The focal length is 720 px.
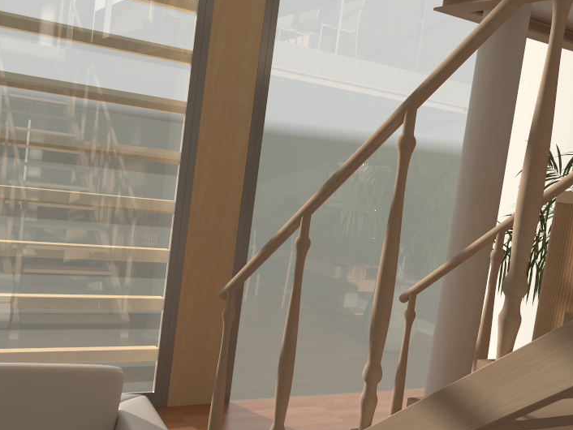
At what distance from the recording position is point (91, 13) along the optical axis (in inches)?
157

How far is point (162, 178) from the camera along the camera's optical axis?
4.33 m

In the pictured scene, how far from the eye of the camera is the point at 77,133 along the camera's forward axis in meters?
4.01

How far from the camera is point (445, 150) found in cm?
559

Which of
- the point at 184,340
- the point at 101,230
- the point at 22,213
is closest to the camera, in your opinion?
the point at 22,213

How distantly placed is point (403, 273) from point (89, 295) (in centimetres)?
245

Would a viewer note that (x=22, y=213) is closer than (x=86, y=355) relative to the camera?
Yes

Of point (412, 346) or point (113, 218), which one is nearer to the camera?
point (113, 218)

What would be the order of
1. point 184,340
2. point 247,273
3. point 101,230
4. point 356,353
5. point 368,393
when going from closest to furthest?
point 368,393 < point 247,273 < point 101,230 < point 184,340 < point 356,353

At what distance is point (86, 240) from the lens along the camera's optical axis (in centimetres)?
411

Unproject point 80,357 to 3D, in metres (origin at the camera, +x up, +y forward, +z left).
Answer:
(-0.84, 4.17, 1.22)

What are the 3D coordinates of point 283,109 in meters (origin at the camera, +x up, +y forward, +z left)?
(0.69, 4.75, 0.02)

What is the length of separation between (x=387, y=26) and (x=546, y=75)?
3.67m

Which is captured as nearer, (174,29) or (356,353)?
(174,29)

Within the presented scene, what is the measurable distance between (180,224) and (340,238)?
1.26 meters

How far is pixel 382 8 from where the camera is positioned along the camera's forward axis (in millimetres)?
5095

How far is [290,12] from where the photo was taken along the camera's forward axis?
4.69 metres

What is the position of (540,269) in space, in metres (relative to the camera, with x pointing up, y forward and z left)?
(-0.38, 5.13, -1.76)

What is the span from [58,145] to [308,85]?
1724 mm

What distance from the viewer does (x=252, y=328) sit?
15.8 ft

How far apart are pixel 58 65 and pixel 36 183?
66cm

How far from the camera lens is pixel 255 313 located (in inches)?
190

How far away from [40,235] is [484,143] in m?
2.40
